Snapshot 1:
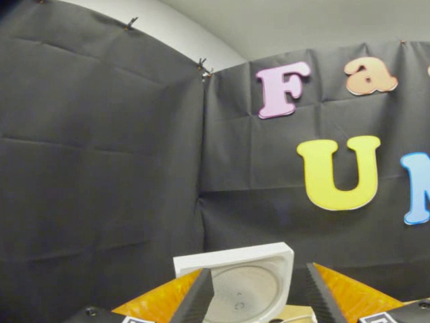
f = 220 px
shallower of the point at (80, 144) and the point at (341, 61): The point at (80, 144)
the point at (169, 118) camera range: 110.0 cm
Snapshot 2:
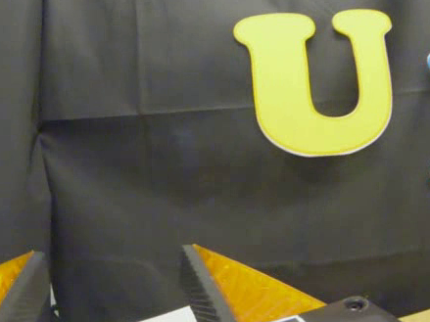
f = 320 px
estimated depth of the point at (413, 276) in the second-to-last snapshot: 44.7 cm
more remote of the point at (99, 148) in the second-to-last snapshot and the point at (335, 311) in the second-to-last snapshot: The point at (99, 148) in the second-to-last snapshot
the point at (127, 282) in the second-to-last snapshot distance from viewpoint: 71.2 cm
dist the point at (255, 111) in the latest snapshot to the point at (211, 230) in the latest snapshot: 29.9 cm
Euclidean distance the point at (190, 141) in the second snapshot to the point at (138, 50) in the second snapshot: 27.2 cm
